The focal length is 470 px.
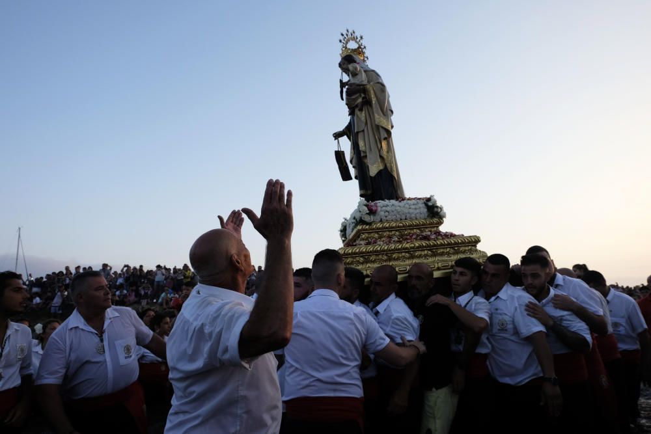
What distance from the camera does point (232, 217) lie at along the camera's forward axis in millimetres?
3080

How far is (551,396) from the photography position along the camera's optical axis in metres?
3.94

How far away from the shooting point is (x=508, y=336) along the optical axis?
4344 millimetres

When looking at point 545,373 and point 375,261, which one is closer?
point 545,373

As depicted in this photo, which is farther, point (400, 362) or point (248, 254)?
point (400, 362)

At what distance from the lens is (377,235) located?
6887 mm

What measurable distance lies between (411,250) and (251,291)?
3.58m

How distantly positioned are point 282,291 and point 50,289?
19.8m

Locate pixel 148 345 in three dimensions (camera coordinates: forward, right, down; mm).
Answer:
(4258, -1592, 1151)

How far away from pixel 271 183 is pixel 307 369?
178 cm

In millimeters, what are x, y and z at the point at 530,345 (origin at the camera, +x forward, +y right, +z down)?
(4281, 1854, 1163)

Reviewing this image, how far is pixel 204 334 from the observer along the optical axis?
2.04m

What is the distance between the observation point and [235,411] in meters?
2.05

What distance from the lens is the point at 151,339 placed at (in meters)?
4.25

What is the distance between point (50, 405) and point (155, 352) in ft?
3.09

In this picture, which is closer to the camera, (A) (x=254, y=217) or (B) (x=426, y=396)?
(A) (x=254, y=217)

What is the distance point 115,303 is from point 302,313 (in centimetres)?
1447

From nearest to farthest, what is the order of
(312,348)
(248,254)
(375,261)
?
(248,254), (312,348), (375,261)

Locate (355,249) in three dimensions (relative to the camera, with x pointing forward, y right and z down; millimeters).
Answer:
(6395, 408, 439)

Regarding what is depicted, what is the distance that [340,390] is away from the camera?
3297 mm

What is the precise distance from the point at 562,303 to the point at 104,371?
4.01m

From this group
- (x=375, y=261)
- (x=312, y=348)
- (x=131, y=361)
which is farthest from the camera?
(x=375, y=261)

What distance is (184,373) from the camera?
6.96 feet
